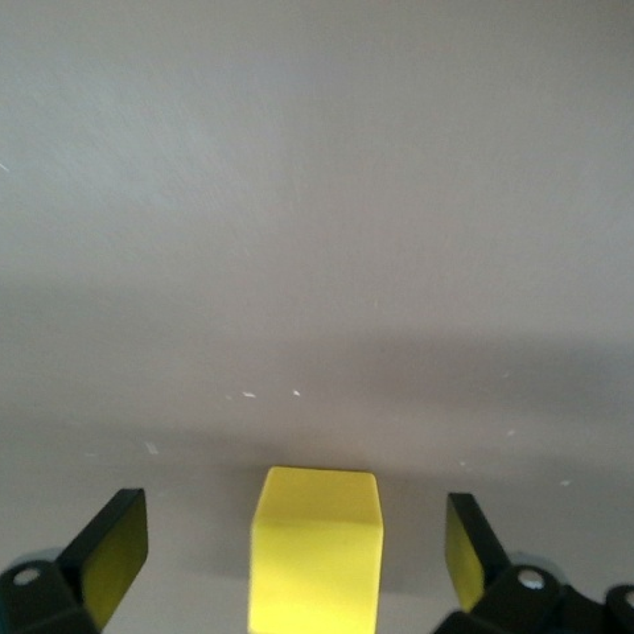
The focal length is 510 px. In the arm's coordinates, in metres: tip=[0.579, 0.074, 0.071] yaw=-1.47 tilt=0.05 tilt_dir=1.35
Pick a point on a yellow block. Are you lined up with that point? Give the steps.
Yellow block: pixel (318, 528)
Going straight down, the gripper lands at: (317, 432)
Gap right in the picture ≈ 0.004 m
Gap up in the picture ≈ -0.023 m
Picture right, in the arm's axes = (cos(yaw), sin(yaw)) = (cos(-1.47), sin(-1.47)) = (0.101, -0.995)
Picture up, in the arm's axes = (-sin(yaw), cos(yaw)) = (0.995, 0.101)
Move = gap right * picture right + gap up * picture up = 0.004 * (0.101, -0.995) + (-0.023) * (0.995, 0.101) = (-0.022, -0.006) m
New position = tip + move = (0.579, 0.074) + (-0.022, -0.006) = (0.557, 0.068) m
Length of the move = sqrt((-0.022)^2 + (-0.006)^2) = 0.023 m
Lined up (within 0.02 m)? 0.023 >= 0.02, so no
